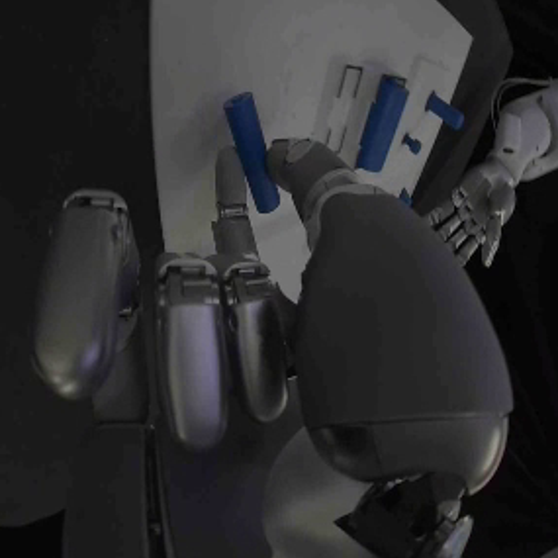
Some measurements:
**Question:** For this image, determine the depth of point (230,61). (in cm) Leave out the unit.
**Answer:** 11

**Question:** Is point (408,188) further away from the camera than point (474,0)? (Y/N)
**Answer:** Y

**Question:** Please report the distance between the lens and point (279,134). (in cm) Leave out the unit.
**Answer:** 16

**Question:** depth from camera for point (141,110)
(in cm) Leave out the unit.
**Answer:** 10

